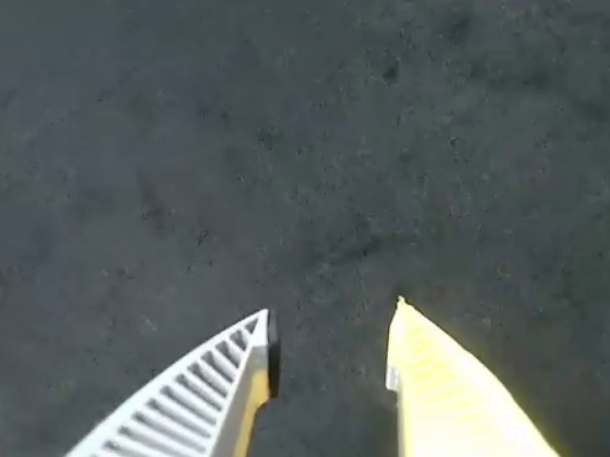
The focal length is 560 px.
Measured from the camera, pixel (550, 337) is 15.9 centimetres away.
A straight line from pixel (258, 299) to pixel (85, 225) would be 7.2 centimetres long.
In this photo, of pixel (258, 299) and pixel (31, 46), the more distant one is pixel (31, 46).
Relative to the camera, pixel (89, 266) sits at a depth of 19.8 centimetres.
